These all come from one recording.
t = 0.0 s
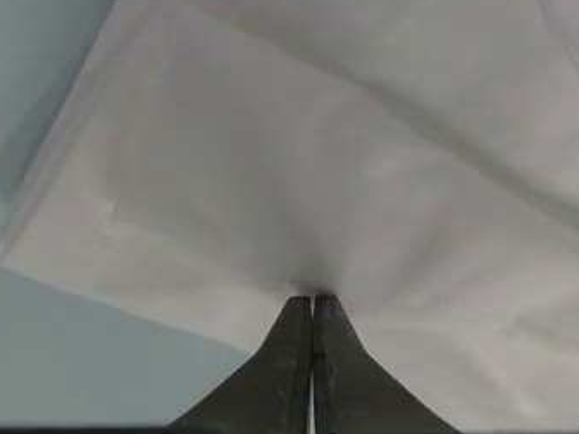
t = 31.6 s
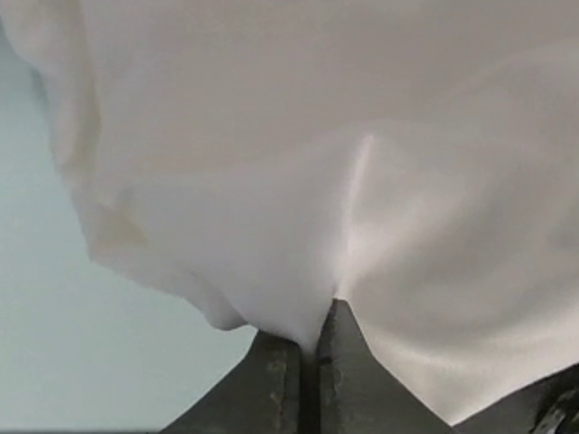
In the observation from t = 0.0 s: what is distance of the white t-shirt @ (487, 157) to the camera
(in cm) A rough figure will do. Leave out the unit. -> 14
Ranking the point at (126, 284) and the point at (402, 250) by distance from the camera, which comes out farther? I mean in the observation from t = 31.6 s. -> point at (126, 284)
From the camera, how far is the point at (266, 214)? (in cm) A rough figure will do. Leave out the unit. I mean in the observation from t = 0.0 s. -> 15
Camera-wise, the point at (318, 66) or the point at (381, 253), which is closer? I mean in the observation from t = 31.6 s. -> point at (381, 253)
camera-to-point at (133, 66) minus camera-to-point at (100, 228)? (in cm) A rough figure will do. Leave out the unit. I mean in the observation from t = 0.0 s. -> -2
